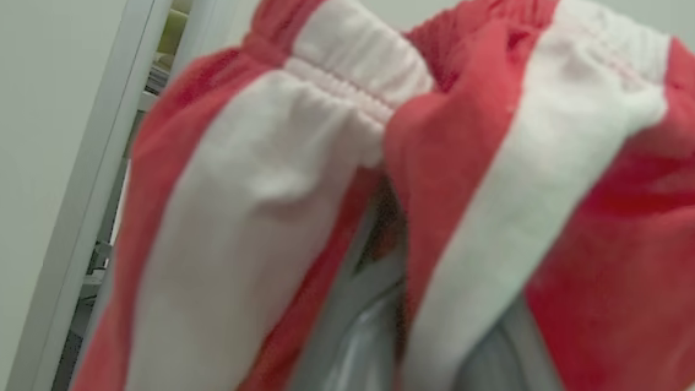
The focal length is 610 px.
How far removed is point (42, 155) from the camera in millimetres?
510

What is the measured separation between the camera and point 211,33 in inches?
21.50

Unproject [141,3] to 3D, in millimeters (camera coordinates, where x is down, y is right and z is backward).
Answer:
(-161, -171, -517)

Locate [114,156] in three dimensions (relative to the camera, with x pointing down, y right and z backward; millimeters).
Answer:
(-34, -195, -535)

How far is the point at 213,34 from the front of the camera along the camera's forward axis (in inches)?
21.54

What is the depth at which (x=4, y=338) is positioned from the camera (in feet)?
1.708

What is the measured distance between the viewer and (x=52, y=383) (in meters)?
0.548

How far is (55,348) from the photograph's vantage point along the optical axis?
0.544 meters

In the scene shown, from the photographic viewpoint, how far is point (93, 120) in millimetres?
523

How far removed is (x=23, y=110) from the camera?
0.498 m

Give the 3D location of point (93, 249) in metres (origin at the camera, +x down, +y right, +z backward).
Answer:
(0.044, -0.212, -0.541)

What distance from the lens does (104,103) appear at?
1.718 ft
